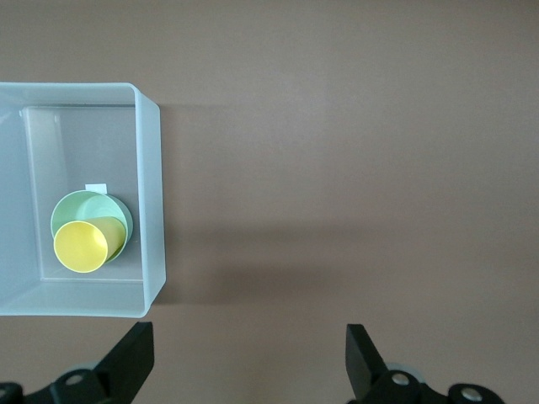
the yellow cup distance from lens (cm) = 46.7
the yellow cup side relative to gripper (left/right) = left
